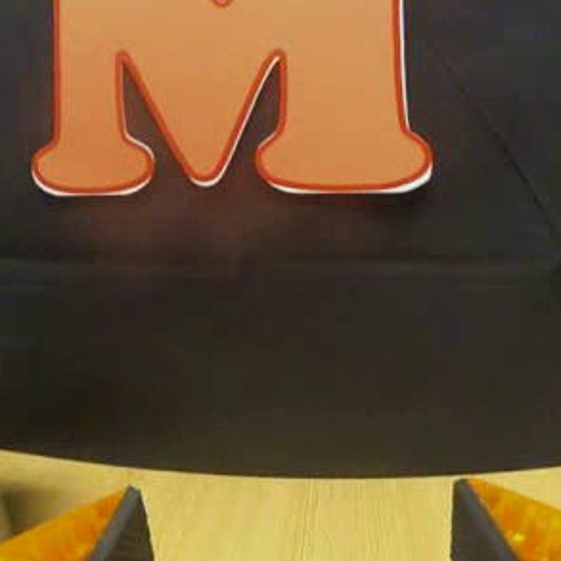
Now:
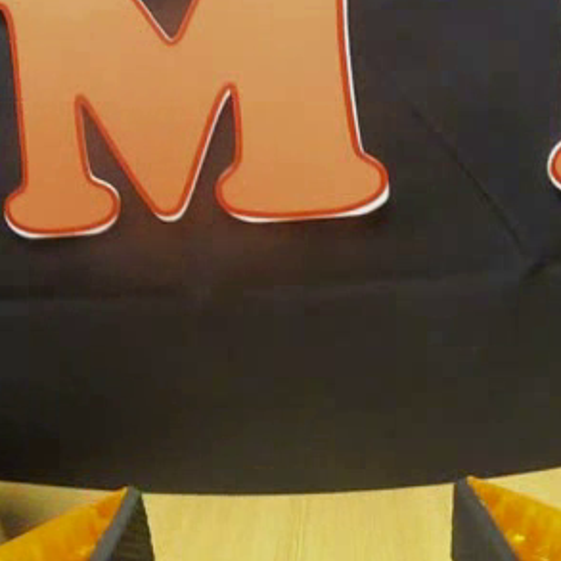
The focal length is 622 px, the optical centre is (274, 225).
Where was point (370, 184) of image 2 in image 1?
[414, 162]
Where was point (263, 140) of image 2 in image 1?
[308, 110]
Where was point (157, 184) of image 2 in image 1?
[196, 148]
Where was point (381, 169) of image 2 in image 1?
[426, 147]
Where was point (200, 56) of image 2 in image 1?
[250, 20]
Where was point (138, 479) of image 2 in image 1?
[151, 455]
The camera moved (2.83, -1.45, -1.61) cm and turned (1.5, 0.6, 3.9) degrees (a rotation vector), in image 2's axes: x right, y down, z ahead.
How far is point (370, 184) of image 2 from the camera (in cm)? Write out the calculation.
Same point in image 1: (414, 162)
Lens distortion: too large to triangulate
Depth by eye: about 60.0 cm
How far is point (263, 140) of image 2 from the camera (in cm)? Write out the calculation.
Same point in image 1: (308, 110)
Lens distortion: too large to triangulate
Depth by eye: about 58.3 cm
